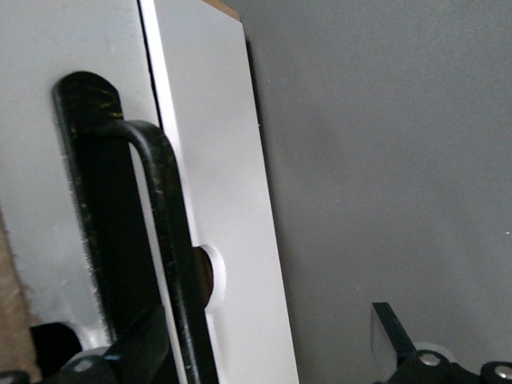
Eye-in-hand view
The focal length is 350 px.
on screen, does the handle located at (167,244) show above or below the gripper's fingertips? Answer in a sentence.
In the 2D image, the handle located at (167,244) is above the gripper's fingertips.

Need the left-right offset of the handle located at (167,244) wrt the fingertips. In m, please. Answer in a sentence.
The left/right displacement of the handle located at (167,244) relative to the tool tip is 0.038 m to the left.

